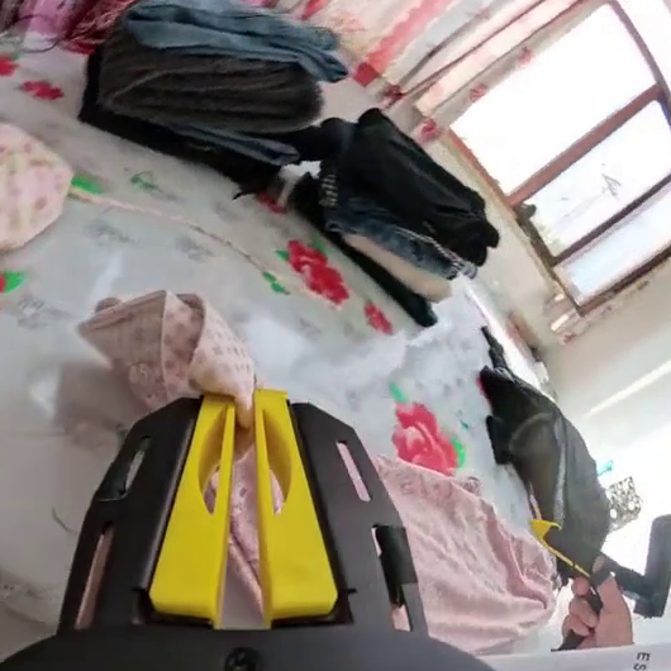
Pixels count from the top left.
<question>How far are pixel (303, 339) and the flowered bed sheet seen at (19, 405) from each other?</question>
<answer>0.404 metres.</answer>
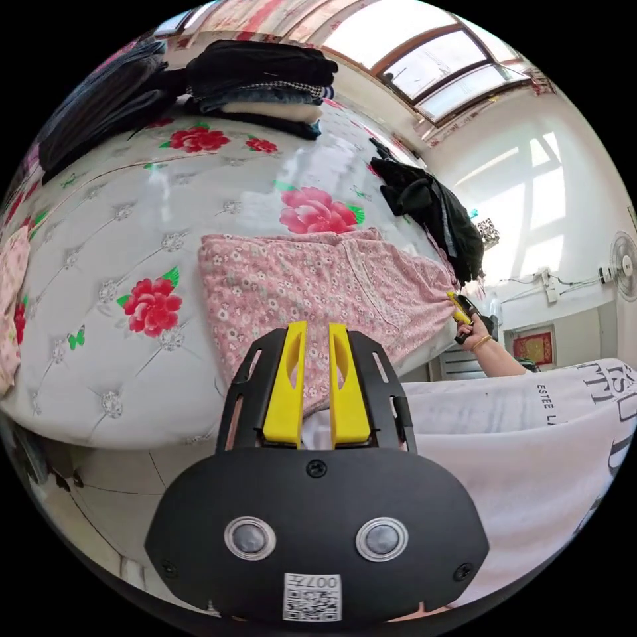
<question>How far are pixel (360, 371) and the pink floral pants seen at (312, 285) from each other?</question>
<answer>0.258 metres.</answer>
